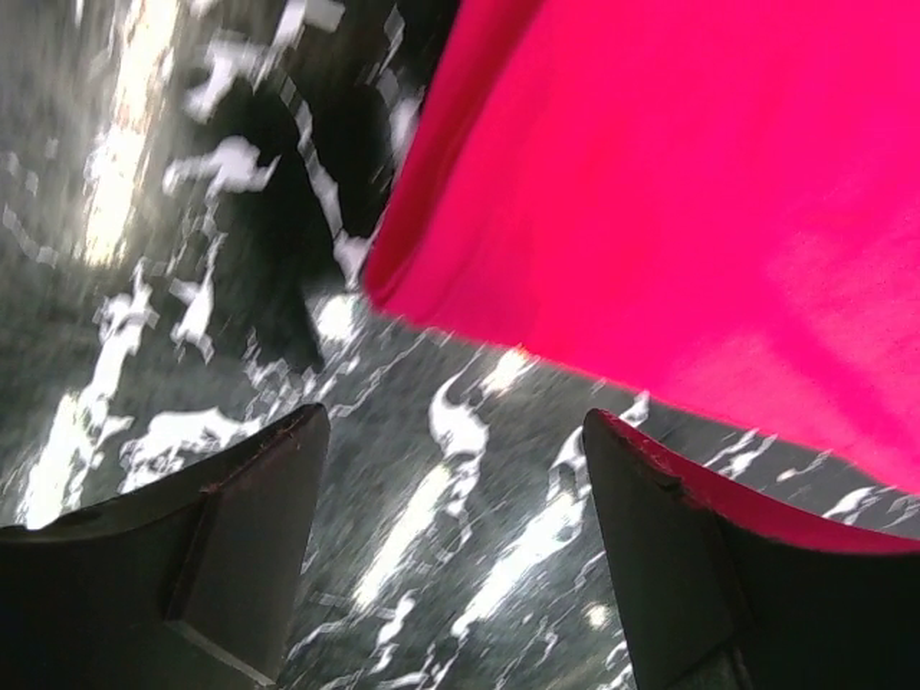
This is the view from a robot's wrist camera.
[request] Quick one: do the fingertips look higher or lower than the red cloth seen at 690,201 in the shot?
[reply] lower
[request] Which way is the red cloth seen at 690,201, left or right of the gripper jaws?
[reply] right
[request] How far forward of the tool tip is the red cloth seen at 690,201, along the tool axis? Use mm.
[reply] 46
